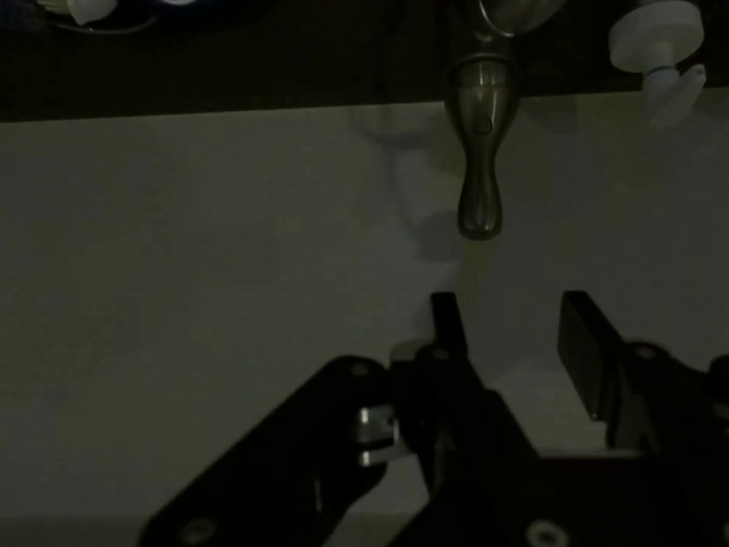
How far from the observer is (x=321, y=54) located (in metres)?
0.477

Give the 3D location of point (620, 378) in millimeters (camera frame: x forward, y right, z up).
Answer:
(116, 55, -23)

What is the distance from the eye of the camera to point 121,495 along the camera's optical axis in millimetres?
430

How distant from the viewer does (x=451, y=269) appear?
441 mm

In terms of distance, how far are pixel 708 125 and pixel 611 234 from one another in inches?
4.87

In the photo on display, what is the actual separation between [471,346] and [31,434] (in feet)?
1.132

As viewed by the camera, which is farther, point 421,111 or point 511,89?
point 421,111

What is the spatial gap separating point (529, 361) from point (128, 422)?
0.310 meters

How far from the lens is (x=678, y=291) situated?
1.356ft

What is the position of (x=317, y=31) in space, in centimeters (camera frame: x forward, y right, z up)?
(47.7, -3.9, 20.5)

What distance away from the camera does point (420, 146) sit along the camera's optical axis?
0.467 meters

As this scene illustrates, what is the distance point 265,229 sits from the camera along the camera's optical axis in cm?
47.0

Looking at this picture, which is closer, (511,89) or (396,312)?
(511,89)

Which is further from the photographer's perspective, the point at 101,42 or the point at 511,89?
the point at 101,42

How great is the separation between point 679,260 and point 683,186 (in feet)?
0.203

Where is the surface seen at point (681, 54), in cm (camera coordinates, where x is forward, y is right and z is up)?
(37.3, 22.1, 15.3)

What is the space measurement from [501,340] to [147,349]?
0.278 meters

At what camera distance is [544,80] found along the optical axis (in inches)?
17.69

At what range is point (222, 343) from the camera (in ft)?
1.477

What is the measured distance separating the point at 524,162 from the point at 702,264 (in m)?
0.161

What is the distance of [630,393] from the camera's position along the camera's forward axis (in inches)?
4.21
